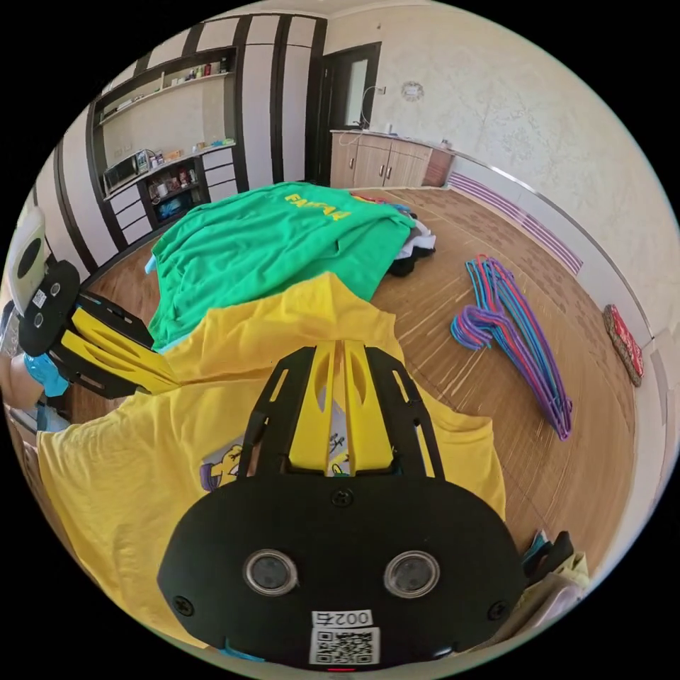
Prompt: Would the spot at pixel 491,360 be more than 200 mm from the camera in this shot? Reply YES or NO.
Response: YES

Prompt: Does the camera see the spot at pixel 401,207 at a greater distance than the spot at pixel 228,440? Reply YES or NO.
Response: YES

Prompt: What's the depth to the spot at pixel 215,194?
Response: roughly 1751 mm

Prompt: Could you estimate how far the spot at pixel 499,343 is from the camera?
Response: roughly 330 mm

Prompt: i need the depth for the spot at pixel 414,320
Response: roughly 337 mm

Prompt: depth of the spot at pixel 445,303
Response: roughly 374 mm

